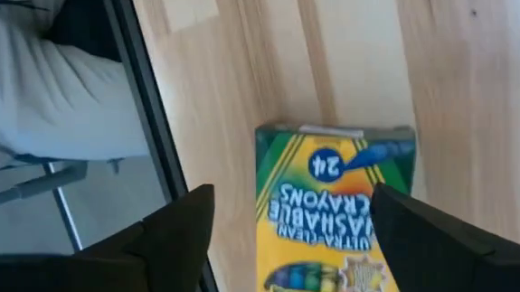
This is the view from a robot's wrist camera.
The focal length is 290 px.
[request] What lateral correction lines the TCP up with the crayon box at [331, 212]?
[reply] Right by 1.8 cm
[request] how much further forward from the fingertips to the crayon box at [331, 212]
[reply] 1.5 cm
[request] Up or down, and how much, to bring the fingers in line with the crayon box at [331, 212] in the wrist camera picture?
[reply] Down by 1.7 cm
